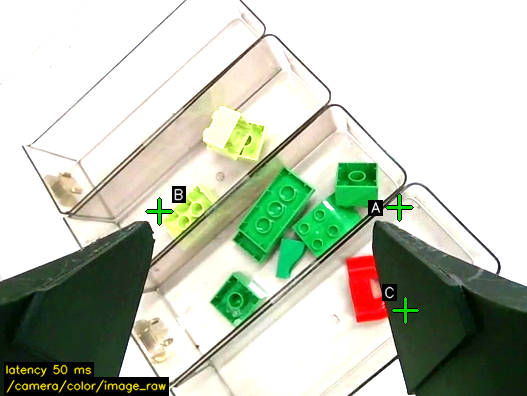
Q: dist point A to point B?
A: Around 0.215 m.
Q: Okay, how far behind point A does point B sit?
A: Around 0.059 m.
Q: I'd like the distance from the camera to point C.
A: Around 0.110 m.
